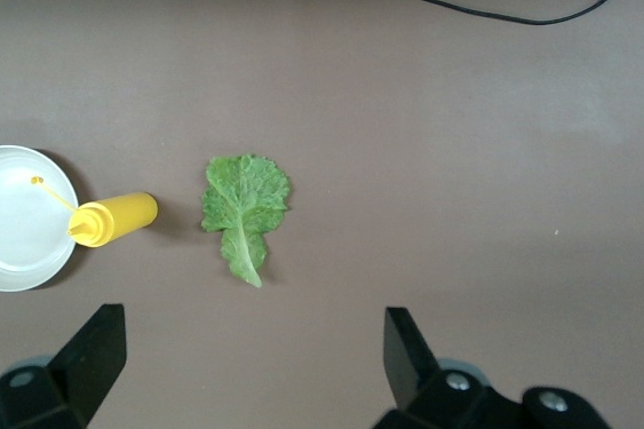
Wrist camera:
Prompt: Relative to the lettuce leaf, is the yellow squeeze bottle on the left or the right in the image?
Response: left

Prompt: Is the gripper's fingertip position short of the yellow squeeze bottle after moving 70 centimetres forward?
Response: no

